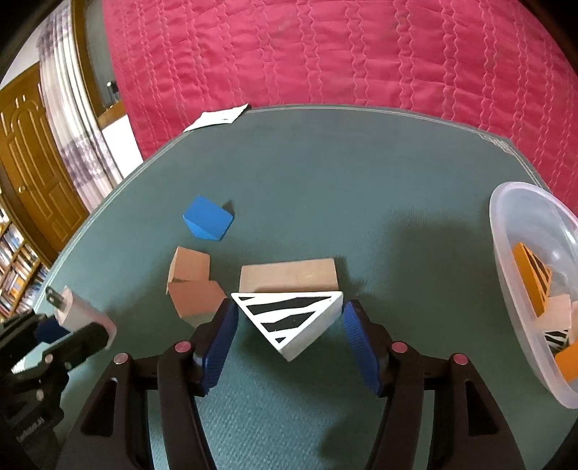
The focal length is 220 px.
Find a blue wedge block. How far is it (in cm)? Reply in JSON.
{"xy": [209, 218], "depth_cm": 18.1}
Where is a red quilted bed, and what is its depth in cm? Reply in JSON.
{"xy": [325, 54], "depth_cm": 33.3}
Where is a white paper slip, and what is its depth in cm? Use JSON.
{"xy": [218, 116], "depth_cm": 44.8}
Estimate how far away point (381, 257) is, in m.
0.146
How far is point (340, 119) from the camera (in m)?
0.332
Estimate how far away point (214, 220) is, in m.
0.183
